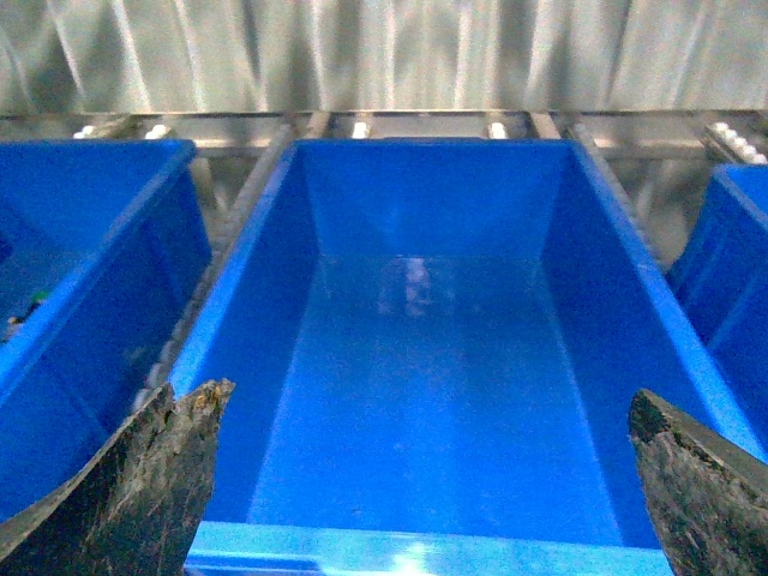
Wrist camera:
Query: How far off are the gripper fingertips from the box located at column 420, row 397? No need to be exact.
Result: I'd put it at 43 cm.
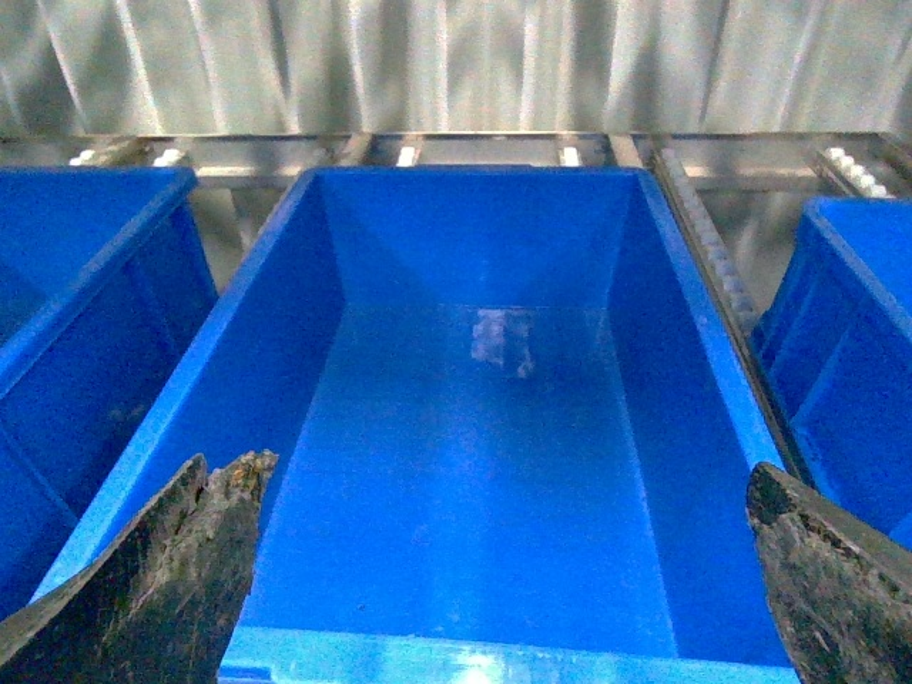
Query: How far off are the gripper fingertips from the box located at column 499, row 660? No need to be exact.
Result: I'd put it at 16 cm.
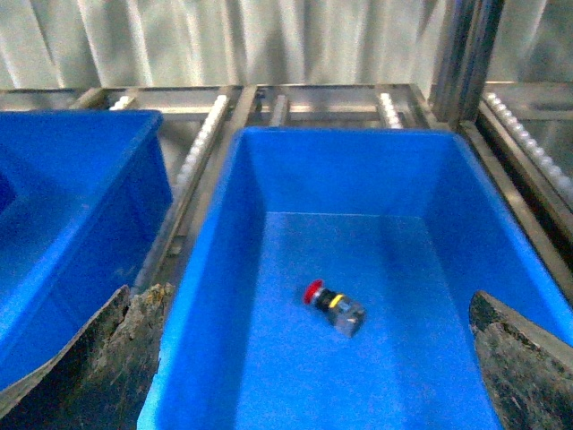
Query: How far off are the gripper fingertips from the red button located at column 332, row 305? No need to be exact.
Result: I'd put it at 38 cm.
